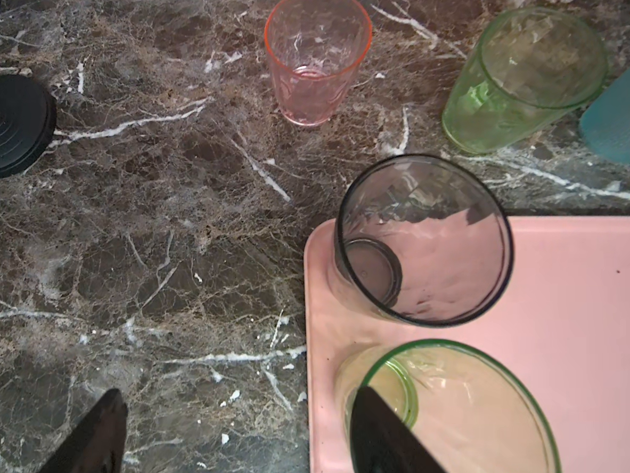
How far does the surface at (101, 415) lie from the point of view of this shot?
About 7.7 centimeters
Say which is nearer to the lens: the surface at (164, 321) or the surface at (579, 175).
The surface at (164, 321)
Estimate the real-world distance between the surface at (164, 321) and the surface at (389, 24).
About 36.7 centimeters
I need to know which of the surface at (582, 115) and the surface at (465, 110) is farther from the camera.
The surface at (582, 115)
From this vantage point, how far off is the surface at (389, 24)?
About 39.7 centimeters
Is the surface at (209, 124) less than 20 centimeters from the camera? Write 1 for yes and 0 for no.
0
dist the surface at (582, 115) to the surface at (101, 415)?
About 44.3 centimeters
